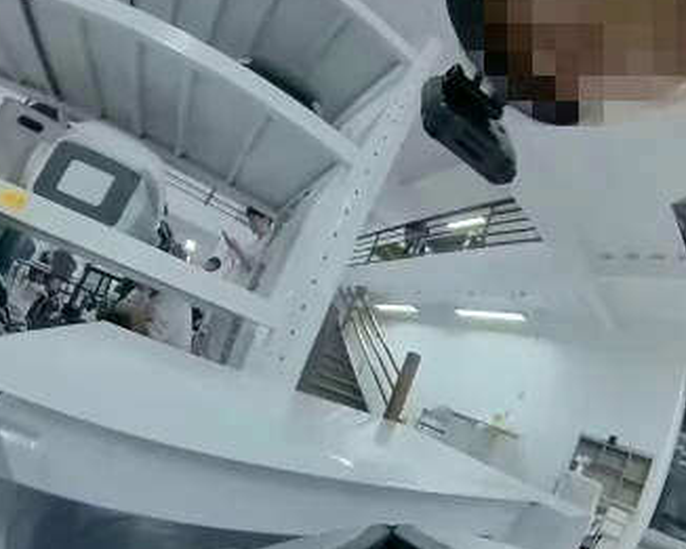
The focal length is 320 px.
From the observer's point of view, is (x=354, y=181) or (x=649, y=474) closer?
(x=354, y=181)

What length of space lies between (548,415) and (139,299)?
4.007 metres

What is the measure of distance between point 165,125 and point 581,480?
3746 millimetres

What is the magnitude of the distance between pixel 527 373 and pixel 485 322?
1042 mm

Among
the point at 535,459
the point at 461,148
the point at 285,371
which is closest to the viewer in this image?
the point at 461,148

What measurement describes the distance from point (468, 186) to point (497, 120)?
175.67 inches

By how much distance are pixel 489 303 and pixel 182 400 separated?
481.3cm

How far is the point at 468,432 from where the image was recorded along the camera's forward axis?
3544mm

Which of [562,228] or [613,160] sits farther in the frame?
[562,228]

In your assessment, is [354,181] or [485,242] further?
[485,242]

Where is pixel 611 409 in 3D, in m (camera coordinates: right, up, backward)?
(2.928, -1.283, -2.517)

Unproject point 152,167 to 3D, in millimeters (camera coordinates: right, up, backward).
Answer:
(-436, 266, -722)

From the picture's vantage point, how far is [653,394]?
228.3 centimetres

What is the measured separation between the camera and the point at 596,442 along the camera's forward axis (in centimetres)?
241.3

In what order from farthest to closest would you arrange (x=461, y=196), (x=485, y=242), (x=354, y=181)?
1. (x=461, y=196)
2. (x=485, y=242)
3. (x=354, y=181)

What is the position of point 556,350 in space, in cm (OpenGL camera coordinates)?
(266.8, -81.4, -337.9)

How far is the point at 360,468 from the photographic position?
13.2 centimetres

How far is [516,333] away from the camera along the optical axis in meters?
3.911

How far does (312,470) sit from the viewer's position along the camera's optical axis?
4.23 inches

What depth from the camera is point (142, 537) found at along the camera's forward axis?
232 millimetres

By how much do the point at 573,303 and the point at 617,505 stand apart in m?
2.484

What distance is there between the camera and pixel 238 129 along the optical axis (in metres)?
0.867

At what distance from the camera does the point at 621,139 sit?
158.9cm
